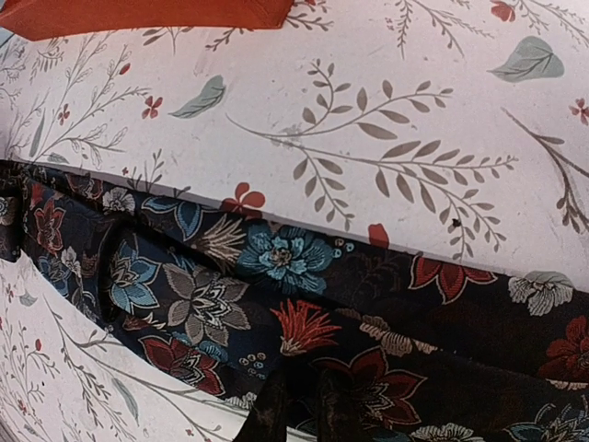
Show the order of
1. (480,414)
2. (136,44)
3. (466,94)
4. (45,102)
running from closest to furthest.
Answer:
(480,414)
(466,94)
(136,44)
(45,102)

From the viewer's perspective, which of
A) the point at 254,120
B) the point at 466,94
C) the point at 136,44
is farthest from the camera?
the point at 136,44

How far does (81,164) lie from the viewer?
0.140 meters

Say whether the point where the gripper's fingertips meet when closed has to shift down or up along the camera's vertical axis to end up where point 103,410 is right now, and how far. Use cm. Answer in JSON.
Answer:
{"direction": "down", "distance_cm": 5.2}

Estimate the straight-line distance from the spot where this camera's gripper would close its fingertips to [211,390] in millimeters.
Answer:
35

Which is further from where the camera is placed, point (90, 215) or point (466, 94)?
point (90, 215)

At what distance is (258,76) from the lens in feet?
0.369

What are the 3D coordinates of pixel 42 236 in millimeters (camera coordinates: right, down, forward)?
(-134, 9, 129)

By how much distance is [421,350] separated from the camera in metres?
0.078

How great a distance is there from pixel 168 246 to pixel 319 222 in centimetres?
5.5

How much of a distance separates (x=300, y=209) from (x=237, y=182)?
2.6 centimetres

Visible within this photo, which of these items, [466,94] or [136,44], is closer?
[466,94]

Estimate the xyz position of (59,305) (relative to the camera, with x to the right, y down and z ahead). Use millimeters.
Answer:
(-136, 49, 140)

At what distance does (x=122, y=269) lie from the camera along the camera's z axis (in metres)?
0.104

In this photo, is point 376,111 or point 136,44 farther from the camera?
point 136,44

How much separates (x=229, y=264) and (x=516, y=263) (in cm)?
9.4

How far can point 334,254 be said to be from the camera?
9.3 cm

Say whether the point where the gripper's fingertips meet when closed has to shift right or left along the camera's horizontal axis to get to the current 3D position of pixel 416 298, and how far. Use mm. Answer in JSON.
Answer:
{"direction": "right", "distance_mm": 33}

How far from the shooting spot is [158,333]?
10.4 centimetres

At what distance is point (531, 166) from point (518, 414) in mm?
79

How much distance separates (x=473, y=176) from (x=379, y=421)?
3.23 inches

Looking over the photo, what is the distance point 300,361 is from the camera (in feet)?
0.287

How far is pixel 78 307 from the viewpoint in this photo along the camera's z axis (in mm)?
121

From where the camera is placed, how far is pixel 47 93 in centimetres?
16.3

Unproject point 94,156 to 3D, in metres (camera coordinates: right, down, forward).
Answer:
(-0.104, -0.032, 0.137)

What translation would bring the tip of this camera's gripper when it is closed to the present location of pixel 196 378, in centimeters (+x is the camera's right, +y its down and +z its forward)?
(-3.8, 0.7, 0.9)

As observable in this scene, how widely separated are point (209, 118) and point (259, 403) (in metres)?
0.102
